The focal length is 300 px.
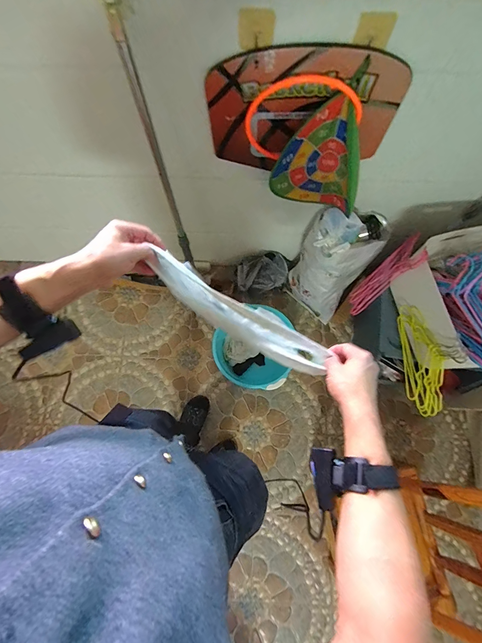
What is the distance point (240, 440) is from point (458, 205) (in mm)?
1198

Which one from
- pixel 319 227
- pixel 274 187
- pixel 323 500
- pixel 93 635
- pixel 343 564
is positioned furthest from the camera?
pixel 319 227

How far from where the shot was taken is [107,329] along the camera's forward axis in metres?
1.446

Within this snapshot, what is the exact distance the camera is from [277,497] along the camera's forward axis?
49.58 inches

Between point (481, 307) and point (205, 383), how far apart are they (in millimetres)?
1016

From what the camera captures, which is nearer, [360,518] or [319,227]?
[360,518]

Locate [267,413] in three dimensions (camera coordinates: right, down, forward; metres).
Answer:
(0.117, 0.403, 1.337)

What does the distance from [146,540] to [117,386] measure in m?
1.222

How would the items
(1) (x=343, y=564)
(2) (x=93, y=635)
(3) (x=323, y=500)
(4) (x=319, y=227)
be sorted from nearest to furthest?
(2) (x=93, y=635), (1) (x=343, y=564), (3) (x=323, y=500), (4) (x=319, y=227)

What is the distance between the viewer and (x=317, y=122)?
650mm

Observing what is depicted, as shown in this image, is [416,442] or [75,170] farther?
[416,442]

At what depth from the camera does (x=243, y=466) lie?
64.3 cm

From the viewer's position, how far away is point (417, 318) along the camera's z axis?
0.900 metres

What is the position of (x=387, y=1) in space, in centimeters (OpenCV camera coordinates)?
(23.4, -51.2, 48.7)

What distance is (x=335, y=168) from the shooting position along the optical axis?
786 mm

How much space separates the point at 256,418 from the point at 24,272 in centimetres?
113.4

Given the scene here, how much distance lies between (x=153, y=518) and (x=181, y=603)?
7.0 cm

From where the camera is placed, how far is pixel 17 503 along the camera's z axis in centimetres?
19.9

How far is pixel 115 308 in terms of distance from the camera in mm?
1472

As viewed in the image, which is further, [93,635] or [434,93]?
[434,93]

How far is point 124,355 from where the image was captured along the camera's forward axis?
1.406 meters

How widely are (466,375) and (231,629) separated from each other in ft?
4.244

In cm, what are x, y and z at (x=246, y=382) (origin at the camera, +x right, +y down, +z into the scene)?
(2.5, 27.0, 134.7)
